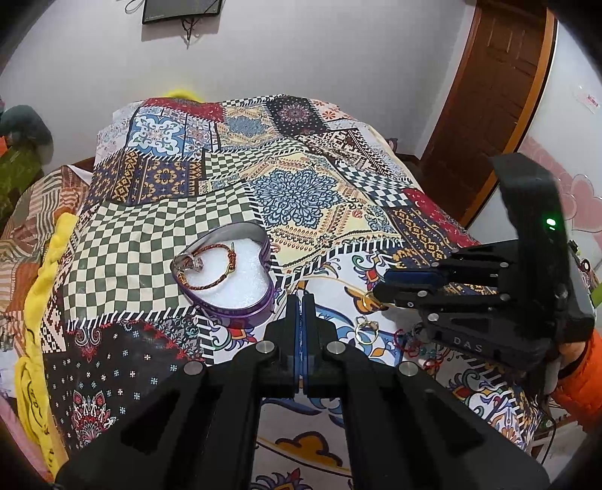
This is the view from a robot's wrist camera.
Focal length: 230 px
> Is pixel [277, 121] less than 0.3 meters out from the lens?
no
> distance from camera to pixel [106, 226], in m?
0.219
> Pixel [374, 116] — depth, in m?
1.510
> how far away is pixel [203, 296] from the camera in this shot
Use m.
0.175
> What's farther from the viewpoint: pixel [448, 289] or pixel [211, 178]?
pixel [211, 178]
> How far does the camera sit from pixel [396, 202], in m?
0.351
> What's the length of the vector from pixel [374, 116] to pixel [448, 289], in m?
1.684
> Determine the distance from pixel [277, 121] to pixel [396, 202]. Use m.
0.452
